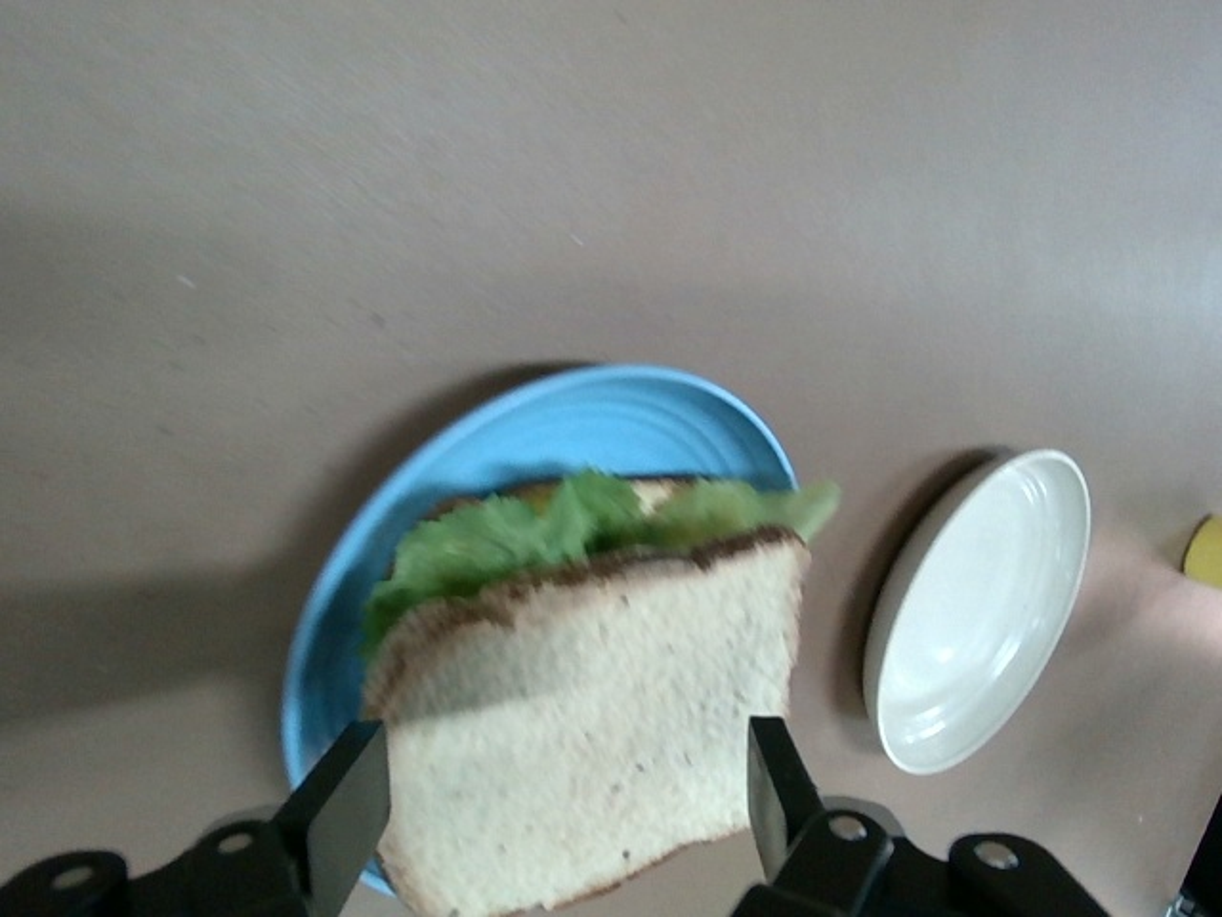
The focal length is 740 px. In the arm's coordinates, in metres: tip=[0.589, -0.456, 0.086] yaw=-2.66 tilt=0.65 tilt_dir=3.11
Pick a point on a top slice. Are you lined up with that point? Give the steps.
Top slice: at (592, 709)
Where the gripper would land if lowered vertically: (530, 700)
Offset right in the image ≈ 0.015 m
Offset up in the image ≈ -0.009 m
Image right, in the arm's axes = (cos(yaw), sin(yaw)) = (cos(-2.66), sin(-2.66)) = (-0.886, -0.463)
Image up, in the arm's axes = (-sin(yaw), cos(yaw)) = (0.463, -0.886)
Move = offset right × image right + offset up × image up = 0.015 × (-0.886, -0.463) + (-0.009) × (0.463, -0.886) = (-0.017, 0.001) m
Goal = tip + move = (0.589, -0.456) + (-0.017, 0.001) = (0.572, -0.455) m
Distance to move = √((-0.017)² + 0.001²) = 0.017 m
Lined up (within 0.02 m)? 0.017 < 0.02, so yes
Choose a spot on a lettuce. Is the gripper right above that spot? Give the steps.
Lettuce: at (573, 520)
Where the gripper would land if lowered vertically: (530, 700)
Offset right in the image ≈ 0.037 m
Offset up in the image ≈ 0.021 m
Image right, in the arm's axes = (cos(yaw), sin(yaw)) = (cos(-2.66), sin(-2.66)) = (-0.886, -0.463)
Image up, in the arm's axes = (-sin(yaw), cos(yaw)) = (0.463, -0.886)
Move = offset right × image right + offset up × image up = 0.037 × (-0.886, -0.463) + 0.021 × (0.463, -0.886) = (-0.023, -0.036) m
Goal = tip + move = (0.589, -0.456) + (-0.023, -0.036) = (0.566, -0.492) m
Distance to move = √((-0.023)² + (-0.036)²) = 0.043 m
Lined up (within 0.02 m)? 0.043 ≥ 0.02, so no
